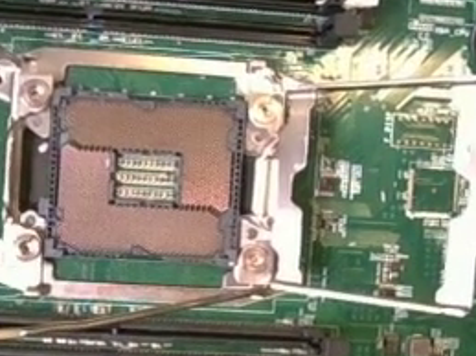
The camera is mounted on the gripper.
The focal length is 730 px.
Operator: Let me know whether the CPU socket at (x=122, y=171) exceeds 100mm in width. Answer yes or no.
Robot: No
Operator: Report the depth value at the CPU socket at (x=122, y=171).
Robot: 22.3cm
